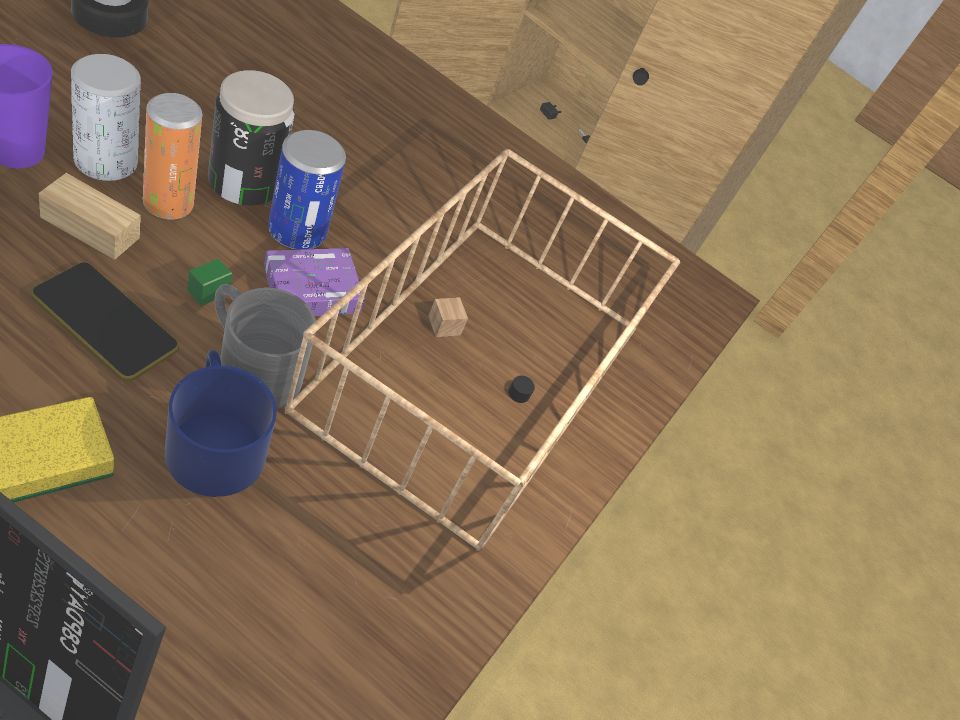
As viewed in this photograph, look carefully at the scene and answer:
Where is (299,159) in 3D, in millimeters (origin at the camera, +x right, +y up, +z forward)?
(-184, 204, 980)

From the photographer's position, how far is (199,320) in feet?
3.19

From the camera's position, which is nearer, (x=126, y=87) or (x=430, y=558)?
(x=430, y=558)

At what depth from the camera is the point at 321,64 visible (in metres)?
1.28

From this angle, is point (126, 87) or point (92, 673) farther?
point (126, 87)

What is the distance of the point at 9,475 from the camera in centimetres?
78.7

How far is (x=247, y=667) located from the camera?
78.0 centimetres

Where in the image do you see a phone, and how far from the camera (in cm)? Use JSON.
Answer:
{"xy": [105, 321], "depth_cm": 93.0}

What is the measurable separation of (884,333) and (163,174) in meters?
1.89

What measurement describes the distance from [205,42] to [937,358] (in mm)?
1887

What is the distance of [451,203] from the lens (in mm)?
1004

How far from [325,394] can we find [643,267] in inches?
18.67

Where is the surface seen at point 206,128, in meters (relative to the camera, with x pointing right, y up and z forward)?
(-0.325, 0.275, 1.145)

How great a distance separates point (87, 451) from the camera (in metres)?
0.82

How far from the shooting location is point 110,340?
3.014 feet

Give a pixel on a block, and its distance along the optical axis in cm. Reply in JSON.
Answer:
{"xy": [89, 215], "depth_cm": 96.9}

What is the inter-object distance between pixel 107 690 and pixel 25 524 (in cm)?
13.0

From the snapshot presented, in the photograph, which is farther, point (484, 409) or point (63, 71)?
point (63, 71)

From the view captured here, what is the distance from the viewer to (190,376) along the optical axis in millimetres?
841
